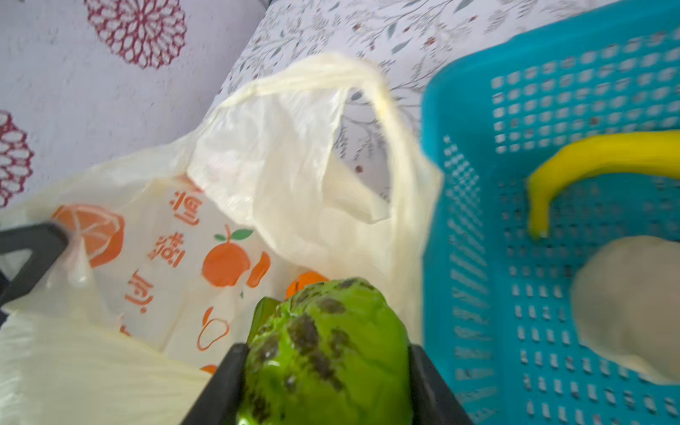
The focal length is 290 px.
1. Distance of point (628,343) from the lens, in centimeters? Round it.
17 cm.
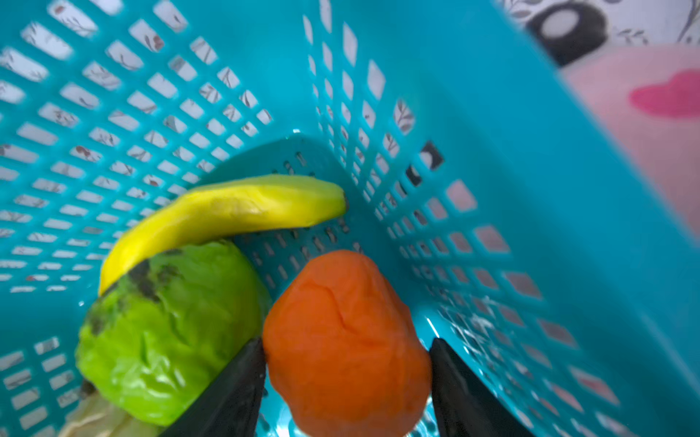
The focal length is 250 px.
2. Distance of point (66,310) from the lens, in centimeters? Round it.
16 cm.
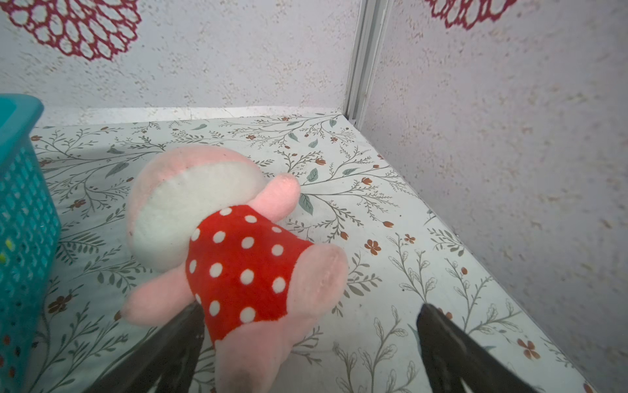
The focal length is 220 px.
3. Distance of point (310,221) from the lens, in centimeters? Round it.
25 cm.
